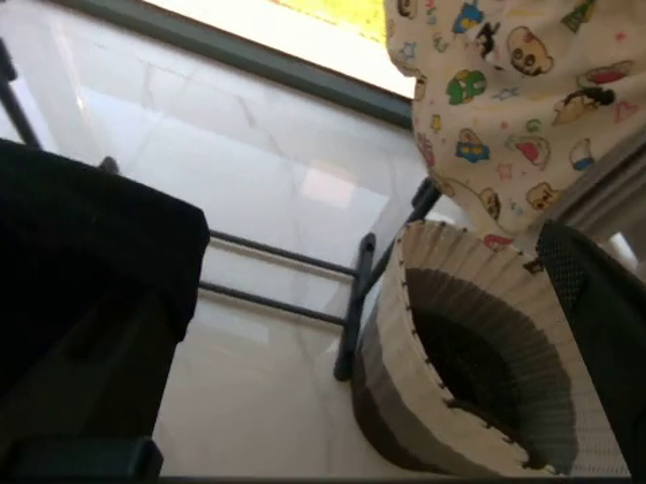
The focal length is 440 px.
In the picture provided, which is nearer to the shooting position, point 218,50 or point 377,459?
point 377,459

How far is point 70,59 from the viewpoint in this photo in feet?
3.364

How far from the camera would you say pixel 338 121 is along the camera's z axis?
108.7cm

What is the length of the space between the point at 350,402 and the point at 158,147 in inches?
26.82

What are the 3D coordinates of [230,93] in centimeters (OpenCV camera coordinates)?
(-22.5, -36.3, 106.9)

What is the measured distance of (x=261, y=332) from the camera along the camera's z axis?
33.40 inches

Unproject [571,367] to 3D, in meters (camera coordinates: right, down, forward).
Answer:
(0.398, 0.202, 0.682)

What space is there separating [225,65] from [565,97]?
3.135 feet

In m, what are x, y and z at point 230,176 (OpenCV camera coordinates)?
(-0.205, -0.146, 0.978)

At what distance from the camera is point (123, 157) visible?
0.951 m

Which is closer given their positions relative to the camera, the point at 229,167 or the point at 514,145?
the point at 514,145

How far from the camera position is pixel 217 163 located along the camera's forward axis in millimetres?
985

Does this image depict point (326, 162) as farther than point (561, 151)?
Yes

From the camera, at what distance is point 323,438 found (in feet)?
2.581

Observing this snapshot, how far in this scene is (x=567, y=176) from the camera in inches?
13.36

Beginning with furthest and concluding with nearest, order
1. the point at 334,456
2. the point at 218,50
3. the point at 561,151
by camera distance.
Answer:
the point at 218,50
the point at 334,456
the point at 561,151

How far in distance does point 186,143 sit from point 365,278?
50.5 centimetres

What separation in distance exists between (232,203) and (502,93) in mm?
693

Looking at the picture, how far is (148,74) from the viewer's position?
1051 mm

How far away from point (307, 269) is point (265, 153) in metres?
0.297

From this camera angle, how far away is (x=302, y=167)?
1.017 m

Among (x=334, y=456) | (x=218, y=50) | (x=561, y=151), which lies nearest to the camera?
(x=561, y=151)

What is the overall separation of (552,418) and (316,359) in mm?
417
